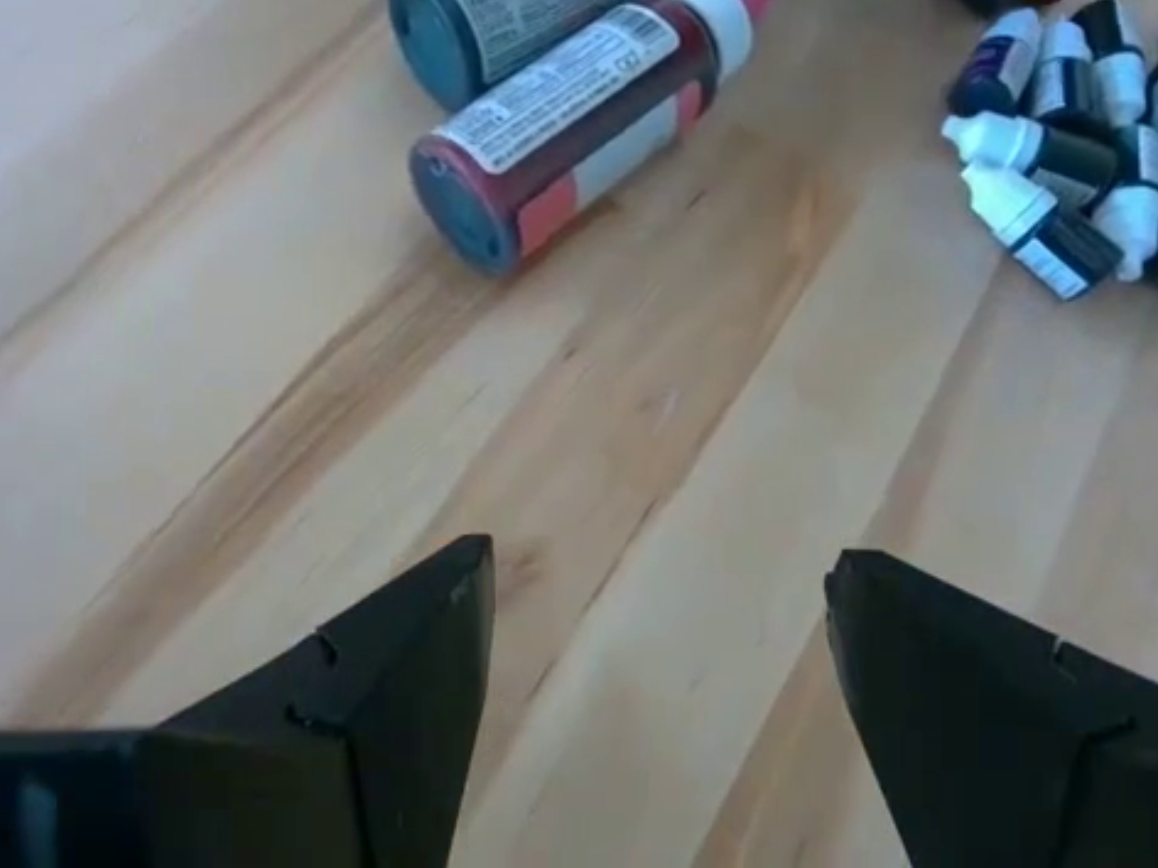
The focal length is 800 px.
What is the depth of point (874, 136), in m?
0.23
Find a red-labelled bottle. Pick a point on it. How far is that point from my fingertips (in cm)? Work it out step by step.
Where the fingertips would meet: at (667, 573), depth ≈ 11.0 cm
Red-labelled bottle: at (545, 143), depth ≈ 17.5 cm
Ahead = object depth - fingertip depth = 17.5 - 11.0 = 6.5 cm
Right of the fingertips ≈ -2.1 cm
Down from the fingertips ≈ -8.3 cm
Distance = √(ahead² + right² + down²) = √(6.5² + (-2.1)² + (-8.3)²) = 10.7 cm
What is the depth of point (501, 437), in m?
0.18
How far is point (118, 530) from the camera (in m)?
0.16
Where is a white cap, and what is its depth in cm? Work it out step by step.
Location: (1014, 204)
Edge pixels: (973, 165), (1036, 227)
Size in pixels = √((1036 - 973)² + (227 - 165)²) = 88 px
True size ≈ 2.6 cm
Depth = focal length · true size / size in pixels = 800 · 2.6 / 88 = 23.6 cm
